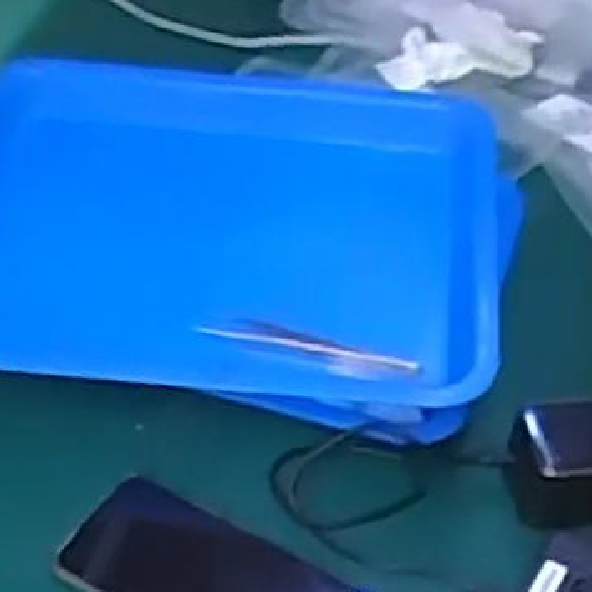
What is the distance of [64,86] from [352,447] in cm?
30.1

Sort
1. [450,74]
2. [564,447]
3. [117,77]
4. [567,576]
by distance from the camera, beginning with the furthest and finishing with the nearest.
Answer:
[450,74] → [117,77] → [564,447] → [567,576]

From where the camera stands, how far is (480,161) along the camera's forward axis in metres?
0.831

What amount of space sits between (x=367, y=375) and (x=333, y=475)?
0.060 metres

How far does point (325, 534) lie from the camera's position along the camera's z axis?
66.3 centimetres

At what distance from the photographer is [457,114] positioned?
82.1cm

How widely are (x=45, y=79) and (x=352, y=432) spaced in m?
0.308

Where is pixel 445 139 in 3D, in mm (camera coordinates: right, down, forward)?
(96, -100, 815)

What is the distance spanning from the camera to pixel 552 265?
824 millimetres

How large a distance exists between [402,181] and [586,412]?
20.6 centimetres

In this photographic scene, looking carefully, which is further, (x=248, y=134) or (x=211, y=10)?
(x=211, y=10)

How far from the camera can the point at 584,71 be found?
954 mm

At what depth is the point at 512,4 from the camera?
92.6cm

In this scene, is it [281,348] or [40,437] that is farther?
[40,437]

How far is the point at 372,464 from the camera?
69.4 cm

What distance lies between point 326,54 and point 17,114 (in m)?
0.279

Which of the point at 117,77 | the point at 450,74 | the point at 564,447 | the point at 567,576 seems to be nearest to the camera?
the point at 567,576

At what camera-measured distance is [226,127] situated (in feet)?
2.627

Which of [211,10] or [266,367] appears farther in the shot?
[211,10]

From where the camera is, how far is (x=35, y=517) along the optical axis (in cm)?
91.7

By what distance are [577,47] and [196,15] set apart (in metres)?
0.284

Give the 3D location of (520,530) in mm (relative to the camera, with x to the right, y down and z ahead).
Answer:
(124, 129, 677)

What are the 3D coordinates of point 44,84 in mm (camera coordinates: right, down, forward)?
(-161, -135, 799)
